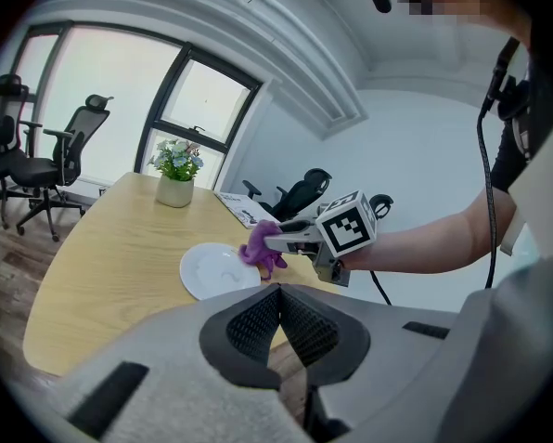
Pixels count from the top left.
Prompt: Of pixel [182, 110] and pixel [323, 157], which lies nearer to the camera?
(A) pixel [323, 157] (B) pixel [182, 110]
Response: B

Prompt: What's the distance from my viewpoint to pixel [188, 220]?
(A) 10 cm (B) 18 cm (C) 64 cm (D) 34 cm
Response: D

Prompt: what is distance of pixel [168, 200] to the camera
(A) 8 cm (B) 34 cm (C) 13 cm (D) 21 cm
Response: B

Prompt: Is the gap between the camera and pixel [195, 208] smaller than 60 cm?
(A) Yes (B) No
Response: A

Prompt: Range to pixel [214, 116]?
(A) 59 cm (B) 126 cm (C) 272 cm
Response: B

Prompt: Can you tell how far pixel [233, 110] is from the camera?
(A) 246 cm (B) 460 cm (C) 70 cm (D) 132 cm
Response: D

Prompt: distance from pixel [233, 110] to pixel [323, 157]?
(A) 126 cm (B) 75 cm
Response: A

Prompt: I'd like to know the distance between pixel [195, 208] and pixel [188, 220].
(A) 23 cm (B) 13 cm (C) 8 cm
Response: C

